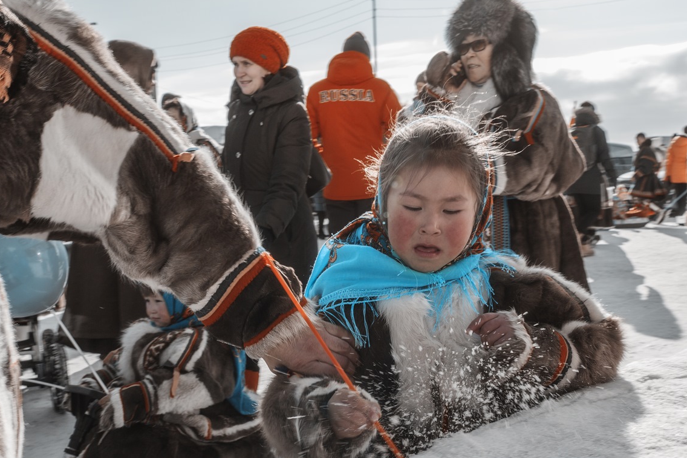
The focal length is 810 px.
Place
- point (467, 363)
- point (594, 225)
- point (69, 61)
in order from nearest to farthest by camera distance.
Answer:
point (69, 61), point (467, 363), point (594, 225)

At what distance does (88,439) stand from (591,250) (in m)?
7.20

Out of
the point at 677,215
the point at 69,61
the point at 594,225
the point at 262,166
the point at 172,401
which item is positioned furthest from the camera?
the point at 677,215

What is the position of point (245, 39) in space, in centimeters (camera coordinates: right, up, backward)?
(-48, 93, -406)

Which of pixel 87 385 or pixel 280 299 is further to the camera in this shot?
pixel 87 385

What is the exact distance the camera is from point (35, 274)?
12.2ft

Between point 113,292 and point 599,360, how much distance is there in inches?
97.3

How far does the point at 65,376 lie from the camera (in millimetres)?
4354

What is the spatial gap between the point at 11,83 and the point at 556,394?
1.17 metres

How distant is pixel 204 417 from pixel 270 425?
4.26 ft

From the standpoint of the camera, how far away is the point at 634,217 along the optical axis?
1323 centimetres

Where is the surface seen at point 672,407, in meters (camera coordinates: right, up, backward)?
(0.59, -0.32, -1.41)

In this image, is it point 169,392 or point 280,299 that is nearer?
point 280,299

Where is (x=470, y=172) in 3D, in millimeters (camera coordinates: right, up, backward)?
(293, 130, -1858)

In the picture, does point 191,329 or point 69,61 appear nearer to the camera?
point 69,61

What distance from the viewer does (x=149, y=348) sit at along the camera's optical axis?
2.90 m

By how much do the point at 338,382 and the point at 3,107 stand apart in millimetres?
762

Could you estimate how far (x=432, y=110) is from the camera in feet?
11.4

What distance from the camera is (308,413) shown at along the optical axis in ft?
5.04

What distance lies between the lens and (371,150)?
204 inches

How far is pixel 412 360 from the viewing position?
171 cm

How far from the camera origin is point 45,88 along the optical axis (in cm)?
114

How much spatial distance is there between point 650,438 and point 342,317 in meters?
0.73
